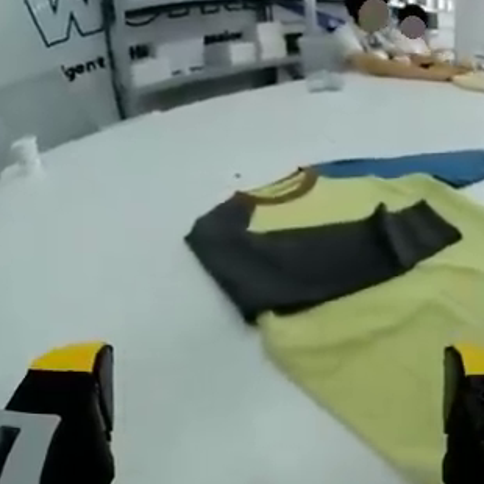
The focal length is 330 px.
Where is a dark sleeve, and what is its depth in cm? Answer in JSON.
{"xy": [286, 272], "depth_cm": 32.5}
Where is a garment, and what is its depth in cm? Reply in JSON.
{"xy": [456, 167], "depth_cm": 51.7}
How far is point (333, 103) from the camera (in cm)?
91.9
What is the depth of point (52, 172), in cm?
63.9
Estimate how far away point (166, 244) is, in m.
0.388
